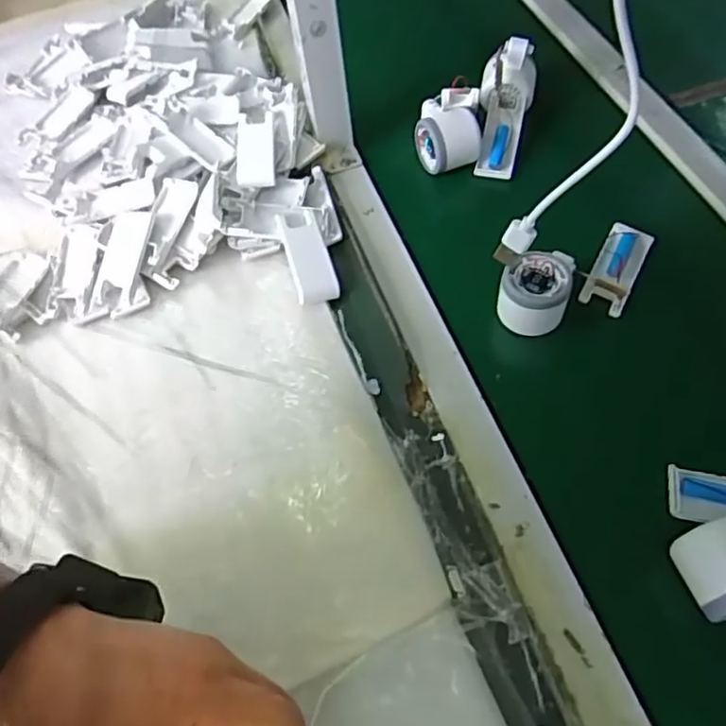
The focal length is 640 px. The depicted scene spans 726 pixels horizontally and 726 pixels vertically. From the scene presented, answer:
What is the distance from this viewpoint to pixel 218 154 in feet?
2.23

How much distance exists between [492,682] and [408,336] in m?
0.29

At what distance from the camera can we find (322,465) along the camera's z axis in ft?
1.69

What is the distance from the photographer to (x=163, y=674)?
0.25 m

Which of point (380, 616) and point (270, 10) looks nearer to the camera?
point (380, 616)

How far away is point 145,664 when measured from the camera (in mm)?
251

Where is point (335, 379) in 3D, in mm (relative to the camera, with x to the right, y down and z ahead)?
(-24, 14, 562)

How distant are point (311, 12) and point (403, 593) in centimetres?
51.0

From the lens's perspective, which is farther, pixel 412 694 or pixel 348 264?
pixel 348 264

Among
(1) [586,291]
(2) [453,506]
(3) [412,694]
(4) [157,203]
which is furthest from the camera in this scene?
(4) [157,203]

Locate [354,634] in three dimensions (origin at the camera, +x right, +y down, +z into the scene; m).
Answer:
(-0.006, 0.189, 0.449)

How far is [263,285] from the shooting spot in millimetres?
628

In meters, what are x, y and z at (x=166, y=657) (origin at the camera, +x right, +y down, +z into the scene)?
(-0.078, 0.117, 0.257)

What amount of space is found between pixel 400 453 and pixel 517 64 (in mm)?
459

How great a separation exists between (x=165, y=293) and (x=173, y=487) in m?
0.20

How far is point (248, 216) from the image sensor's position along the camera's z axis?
633mm

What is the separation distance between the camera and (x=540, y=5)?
0.88 meters

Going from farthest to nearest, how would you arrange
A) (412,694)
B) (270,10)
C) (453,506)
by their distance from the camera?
(270,10) → (453,506) → (412,694)

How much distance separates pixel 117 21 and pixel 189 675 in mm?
871

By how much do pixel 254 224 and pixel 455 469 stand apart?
12.12 inches

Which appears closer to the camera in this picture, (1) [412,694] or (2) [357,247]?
(1) [412,694]

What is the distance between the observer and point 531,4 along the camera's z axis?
34.34 inches

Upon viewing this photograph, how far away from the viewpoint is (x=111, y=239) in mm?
645
